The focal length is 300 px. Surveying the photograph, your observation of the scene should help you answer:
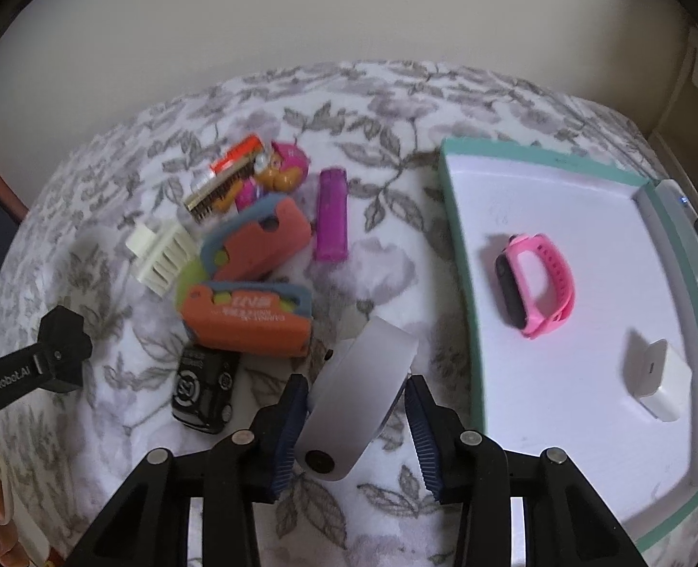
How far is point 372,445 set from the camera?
0.440 ft

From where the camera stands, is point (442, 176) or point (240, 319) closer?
point (240, 319)

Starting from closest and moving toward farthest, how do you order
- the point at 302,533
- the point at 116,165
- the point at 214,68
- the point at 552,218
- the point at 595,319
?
the point at 302,533
the point at 595,319
the point at 552,218
the point at 116,165
the point at 214,68

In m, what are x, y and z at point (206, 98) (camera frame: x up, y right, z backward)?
(0.285, -0.214, -0.347)

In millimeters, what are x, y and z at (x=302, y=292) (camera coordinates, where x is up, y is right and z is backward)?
(-5, -25, -160)

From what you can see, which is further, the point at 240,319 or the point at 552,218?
the point at 552,218

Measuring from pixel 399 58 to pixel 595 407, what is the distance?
0.450 meters

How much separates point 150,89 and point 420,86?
0.494 m

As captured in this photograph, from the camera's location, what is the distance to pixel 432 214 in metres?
0.194

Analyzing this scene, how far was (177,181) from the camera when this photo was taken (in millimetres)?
244

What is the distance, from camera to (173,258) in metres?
0.186

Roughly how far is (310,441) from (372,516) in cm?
7.6

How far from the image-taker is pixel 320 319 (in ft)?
0.553

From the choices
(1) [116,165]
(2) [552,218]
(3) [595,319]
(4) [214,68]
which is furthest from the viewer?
(4) [214,68]

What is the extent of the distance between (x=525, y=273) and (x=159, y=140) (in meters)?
0.444

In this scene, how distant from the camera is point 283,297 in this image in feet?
0.516

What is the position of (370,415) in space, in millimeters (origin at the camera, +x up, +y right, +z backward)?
(-41, 7, -86)

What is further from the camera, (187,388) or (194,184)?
(194,184)

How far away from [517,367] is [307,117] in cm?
28.3

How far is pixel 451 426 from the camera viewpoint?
0.267ft

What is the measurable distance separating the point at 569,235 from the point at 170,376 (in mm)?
296

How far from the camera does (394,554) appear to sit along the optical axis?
0.103 meters

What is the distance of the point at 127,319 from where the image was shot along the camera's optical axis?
18.6 centimetres
